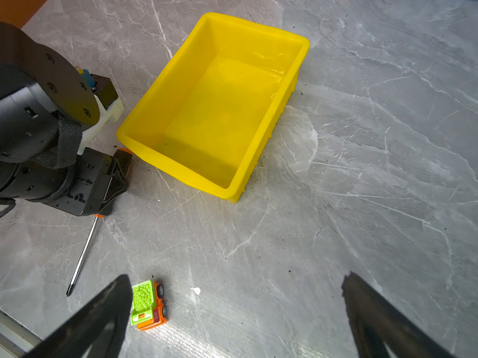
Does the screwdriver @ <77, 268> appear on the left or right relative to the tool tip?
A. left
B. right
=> A
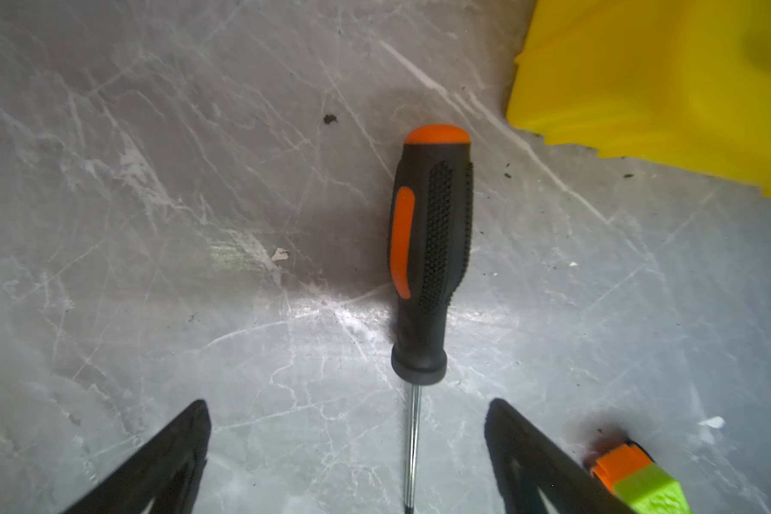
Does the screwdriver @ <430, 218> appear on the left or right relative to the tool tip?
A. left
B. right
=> B
